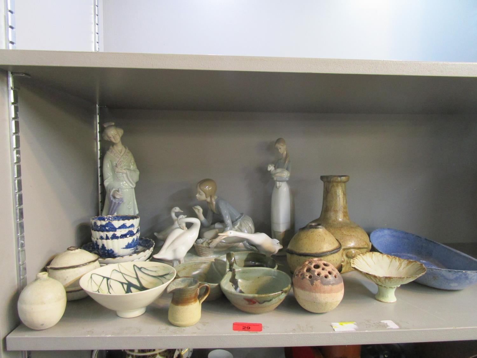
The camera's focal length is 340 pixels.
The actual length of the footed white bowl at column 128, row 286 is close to 158 mm.
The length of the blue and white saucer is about 143 mm.
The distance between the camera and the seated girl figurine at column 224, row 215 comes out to 767 mm.
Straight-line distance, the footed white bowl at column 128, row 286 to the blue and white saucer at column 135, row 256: 67 mm.
